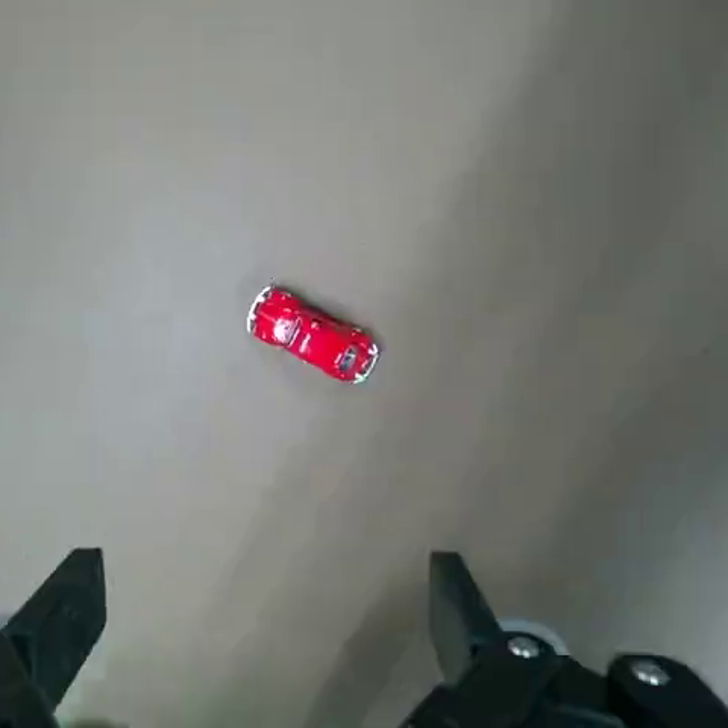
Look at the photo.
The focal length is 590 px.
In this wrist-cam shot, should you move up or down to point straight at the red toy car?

up

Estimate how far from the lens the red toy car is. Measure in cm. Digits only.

49.8

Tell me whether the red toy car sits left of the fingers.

no

